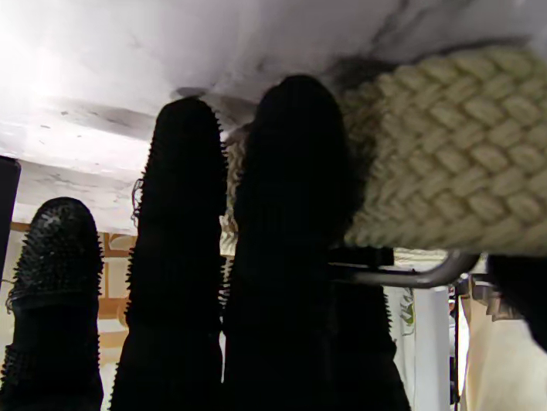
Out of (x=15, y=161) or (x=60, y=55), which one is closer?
(x=60, y=55)

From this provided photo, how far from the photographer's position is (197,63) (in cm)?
8.4

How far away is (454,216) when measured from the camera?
0.222ft

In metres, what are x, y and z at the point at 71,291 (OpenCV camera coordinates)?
(-0.050, 0.021, 0.102)

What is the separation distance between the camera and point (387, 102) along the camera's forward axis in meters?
0.077

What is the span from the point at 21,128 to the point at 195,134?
7.8cm

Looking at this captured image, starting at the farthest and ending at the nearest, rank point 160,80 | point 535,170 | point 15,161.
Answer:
point 15,161, point 160,80, point 535,170

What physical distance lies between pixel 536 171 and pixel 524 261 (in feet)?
0.044

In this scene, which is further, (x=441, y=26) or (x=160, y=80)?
(x=160, y=80)

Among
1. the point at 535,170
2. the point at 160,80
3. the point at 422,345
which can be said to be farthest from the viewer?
the point at 422,345

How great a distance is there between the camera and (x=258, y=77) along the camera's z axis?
0.089 metres

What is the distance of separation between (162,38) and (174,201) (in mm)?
31

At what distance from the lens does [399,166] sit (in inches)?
2.94

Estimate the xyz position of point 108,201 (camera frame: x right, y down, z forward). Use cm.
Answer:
(-10.4, -0.2, 26.1)

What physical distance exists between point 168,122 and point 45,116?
0.183ft

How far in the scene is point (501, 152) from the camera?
0.065m

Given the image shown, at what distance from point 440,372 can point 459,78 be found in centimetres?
208.9

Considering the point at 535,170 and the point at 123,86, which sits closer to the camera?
the point at 535,170

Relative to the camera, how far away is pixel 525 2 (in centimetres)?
6.3

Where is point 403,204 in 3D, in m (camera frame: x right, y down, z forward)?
(0.022, 0.000, 0.074)

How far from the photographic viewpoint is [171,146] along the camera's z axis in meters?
0.084

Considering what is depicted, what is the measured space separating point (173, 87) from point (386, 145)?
0.162 ft

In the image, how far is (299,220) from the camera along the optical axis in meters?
0.070
